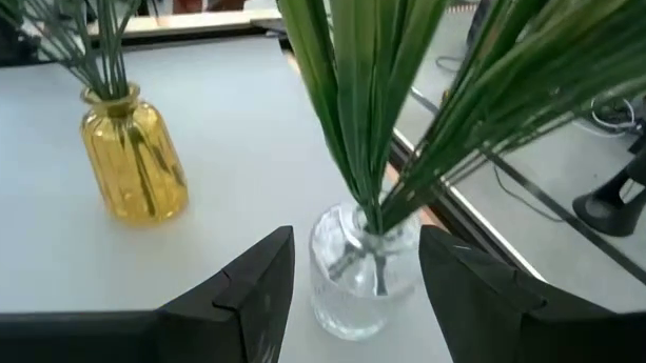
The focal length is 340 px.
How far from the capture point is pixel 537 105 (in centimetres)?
11.3

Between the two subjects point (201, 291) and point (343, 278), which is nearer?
point (201, 291)

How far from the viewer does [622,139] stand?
88.19 inches

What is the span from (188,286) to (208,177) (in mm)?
117

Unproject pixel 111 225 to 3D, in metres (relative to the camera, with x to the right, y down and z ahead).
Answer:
(-0.179, 0.037, 0.286)

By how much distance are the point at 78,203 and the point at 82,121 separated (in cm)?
9.3

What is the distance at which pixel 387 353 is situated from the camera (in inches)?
9.41

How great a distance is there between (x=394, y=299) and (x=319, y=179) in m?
0.171

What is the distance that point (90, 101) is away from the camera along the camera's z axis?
23.3 cm

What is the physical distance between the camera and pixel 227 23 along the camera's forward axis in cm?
55.6

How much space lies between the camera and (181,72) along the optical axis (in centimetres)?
46.8

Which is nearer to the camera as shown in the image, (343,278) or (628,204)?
(343,278)

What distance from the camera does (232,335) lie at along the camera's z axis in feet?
0.175

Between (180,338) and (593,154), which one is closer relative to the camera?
(180,338)

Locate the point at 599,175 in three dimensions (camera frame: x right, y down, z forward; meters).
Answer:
(1.585, -0.036, 1.929)

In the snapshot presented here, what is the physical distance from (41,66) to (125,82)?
315mm

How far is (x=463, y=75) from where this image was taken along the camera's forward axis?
4.92 inches
